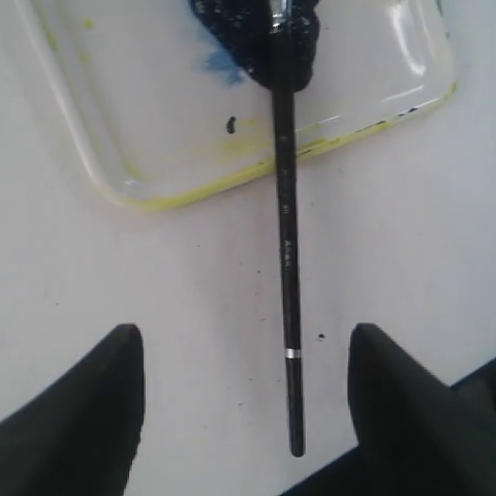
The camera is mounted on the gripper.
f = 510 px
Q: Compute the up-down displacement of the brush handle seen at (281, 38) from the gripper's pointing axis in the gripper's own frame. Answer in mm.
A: up: 69
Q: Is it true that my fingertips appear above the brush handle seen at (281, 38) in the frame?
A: no
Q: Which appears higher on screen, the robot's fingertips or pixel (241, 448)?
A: the robot's fingertips
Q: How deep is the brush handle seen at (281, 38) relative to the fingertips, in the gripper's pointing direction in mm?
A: 212
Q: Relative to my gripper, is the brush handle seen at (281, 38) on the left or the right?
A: right
